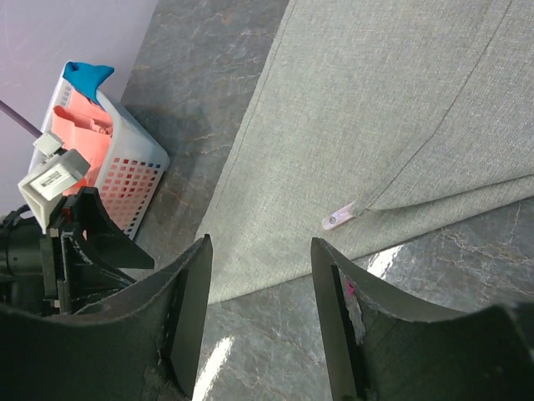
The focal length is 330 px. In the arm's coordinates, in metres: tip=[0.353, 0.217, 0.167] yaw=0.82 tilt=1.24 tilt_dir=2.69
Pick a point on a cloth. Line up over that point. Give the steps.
Cloth: at (390, 106)
Where the gripper would land: (384, 264)
Offset right in the image ≈ 0.021 m
Offset up in the image ≈ 0.132 m
Image right, in the arm's axes = (cos(yaw), sin(yaw)) = (cos(0.82), sin(0.82)) = (0.682, 0.731)
Image up, in the arm's axes = (-sin(yaw), cos(yaw)) = (-0.731, 0.682)
Move = offset right * image right + offset up * image up = 0.021 * (0.682, 0.731) + 0.132 * (-0.731, 0.682) = (-0.082, 0.105) m
Goal = tip + move = (0.353, 0.217) + (-0.082, 0.105) = (0.271, 0.322) m
Length of the move = sqrt((-0.082)^2 + 0.105^2) = 0.133 m
Lined up to begin with (within 0.02 m)? 0.133 >= 0.02, so no
